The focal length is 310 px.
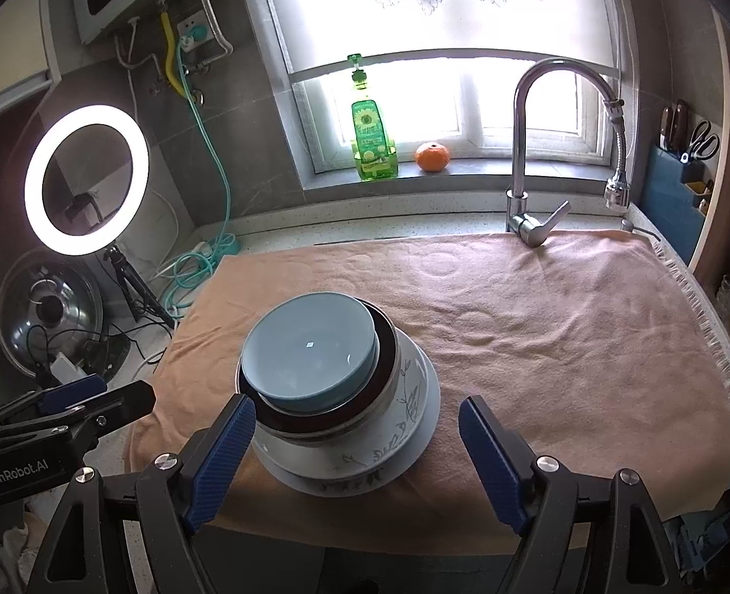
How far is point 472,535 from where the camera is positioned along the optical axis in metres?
0.219

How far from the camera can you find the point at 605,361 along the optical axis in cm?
28.7

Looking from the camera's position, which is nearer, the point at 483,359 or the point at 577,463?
the point at 577,463

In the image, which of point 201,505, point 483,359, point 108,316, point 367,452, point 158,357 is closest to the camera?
point 201,505

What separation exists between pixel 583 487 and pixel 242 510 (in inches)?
13.23

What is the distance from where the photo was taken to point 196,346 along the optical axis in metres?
0.439

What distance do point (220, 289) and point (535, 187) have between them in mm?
683

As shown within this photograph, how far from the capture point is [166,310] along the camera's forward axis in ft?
1.804

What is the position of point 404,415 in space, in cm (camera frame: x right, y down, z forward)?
(3.7, 10.7, 27.1)

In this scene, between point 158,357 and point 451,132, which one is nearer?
point 158,357

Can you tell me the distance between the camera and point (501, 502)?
73mm

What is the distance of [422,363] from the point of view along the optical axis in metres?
0.289

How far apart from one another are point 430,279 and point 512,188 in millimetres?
224

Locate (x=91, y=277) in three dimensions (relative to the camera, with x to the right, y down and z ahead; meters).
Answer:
(-0.678, -0.061, 0.559)

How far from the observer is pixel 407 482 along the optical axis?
0.815 feet

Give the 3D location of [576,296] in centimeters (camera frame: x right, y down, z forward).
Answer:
(29.8, -0.5, 37.0)

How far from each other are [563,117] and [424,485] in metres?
0.883

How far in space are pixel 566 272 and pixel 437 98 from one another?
50.7 cm

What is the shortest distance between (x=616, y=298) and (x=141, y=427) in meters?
0.707

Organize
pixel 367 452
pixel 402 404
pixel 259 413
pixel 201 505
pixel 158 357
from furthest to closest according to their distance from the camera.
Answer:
pixel 158 357
pixel 402 404
pixel 367 452
pixel 259 413
pixel 201 505

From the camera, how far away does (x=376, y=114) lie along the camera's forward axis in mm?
548

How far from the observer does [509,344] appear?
34.2 cm

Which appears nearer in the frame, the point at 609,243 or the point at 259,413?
the point at 259,413
